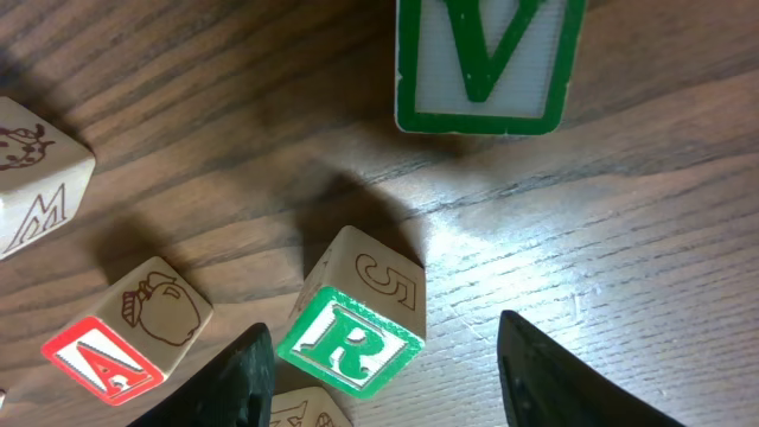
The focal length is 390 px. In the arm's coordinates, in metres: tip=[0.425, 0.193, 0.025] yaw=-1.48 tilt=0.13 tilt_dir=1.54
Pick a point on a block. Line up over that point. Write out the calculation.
Block: at (120, 349)
Going straight down, the gripper lands at: (376, 345)
Gap right in the image ≈ -0.074 m
Gap up in the image ≈ -0.011 m
Image right, in the arm's axes = (cos(yaw), sin(yaw)) = (cos(-1.48), sin(-1.48)) = (0.091, -0.996)
Image up, in the arm's axes = (-sin(yaw), cos(yaw)) = (0.996, 0.091)
Move = gap right × image right + gap up × image up = -0.074 × (0.091, -0.996) + (-0.011) × (0.996, 0.091) = (-0.018, 0.073) m
Goal = tip + move = (0.425, 0.193) + (-0.018, 0.073) = (0.407, 0.266) m
Length of the move = √((-0.018)² + 0.073²) = 0.075 m
Already lined up (within 0.02 m)? 0.075 ≥ 0.02, so no
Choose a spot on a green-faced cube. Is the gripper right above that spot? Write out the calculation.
Green-faced cube: at (486, 51)
Going straight down, the gripper lands at: (376, 345)
Gap right in the image ≈ 0.018 m
Gap up in the image ≈ 0.069 m
Image right, in the arm's axes = (cos(yaw), sin(yaw)) = (cos(-1.48), sin(-1.48)) = (0.091, -0.996)
Image up, in the arm's axes = (-sin(yaw), cos(yaw)) = (0.996, 0.091)
Move = gap right × image right + gap up × image up = 0.018 × (0.091, -0.996) + 0.069 × (0.996, 0.091) = (0.070, -0.012) m
Goal = tip + move = (0.425, 0.193) + (0.070, -0.012) = (0.495, 0.181) m
Length of the move = √(0.070² + (-0.012)²) = 0.071 m
Lined up (within 0.02 m)? 0.071 ≥ 0.02, so no
